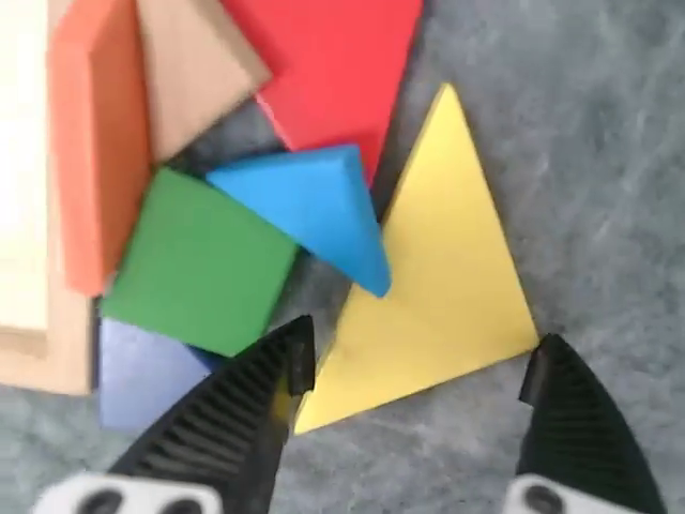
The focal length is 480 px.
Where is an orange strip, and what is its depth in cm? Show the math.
Location: (91, 140)
Opposite edges: (51, 151), (151, 143)
Size in pixels = √((151 − 51)² + (151 − 143)²) = 100 px
True size ≈ 2.0 cm
Distance = focal length × true size ÷ size in pixels = 480 × 2.0 ÷ 100 = 9.6 cm
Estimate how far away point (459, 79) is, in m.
0.108
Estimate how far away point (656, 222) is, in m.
0.118
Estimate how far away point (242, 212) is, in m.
0.109
